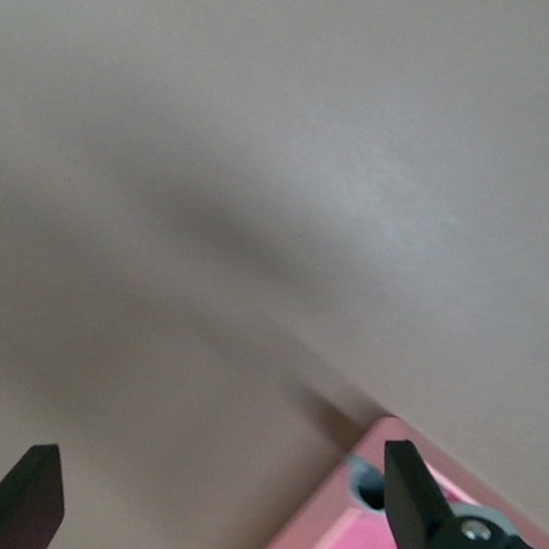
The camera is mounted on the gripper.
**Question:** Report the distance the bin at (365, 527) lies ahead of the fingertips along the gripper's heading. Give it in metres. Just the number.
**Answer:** 0.270

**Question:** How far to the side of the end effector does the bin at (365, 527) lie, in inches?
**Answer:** 3.9 to the right

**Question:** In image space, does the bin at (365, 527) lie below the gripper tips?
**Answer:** yes

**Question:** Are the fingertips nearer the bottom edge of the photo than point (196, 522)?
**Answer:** no

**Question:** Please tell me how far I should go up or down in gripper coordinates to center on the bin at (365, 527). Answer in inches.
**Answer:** 8.1 down

